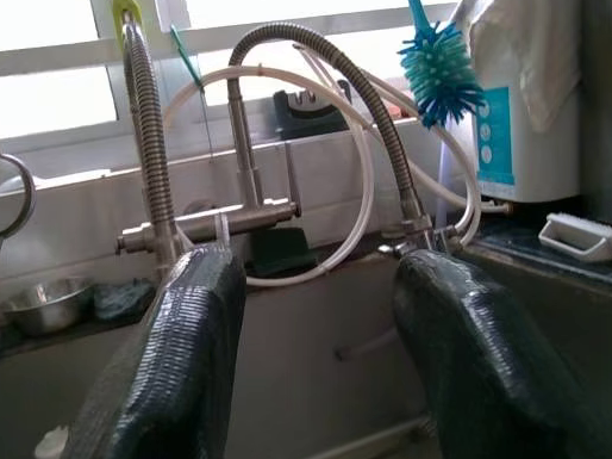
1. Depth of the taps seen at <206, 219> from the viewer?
Approximately 0.467 m.
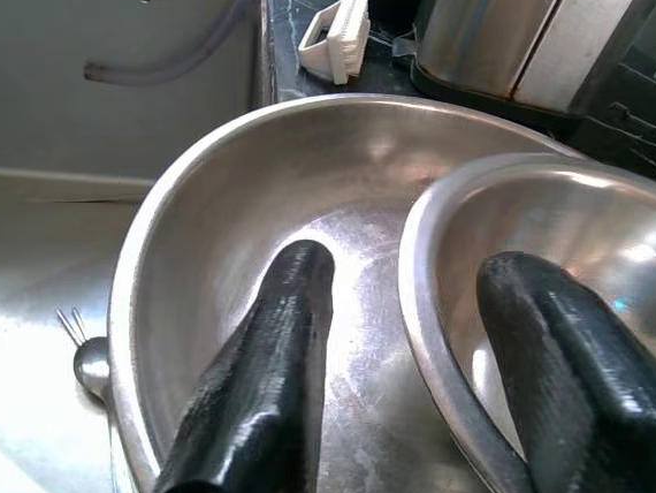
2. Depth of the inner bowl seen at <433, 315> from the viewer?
Approximately 0.091 m.
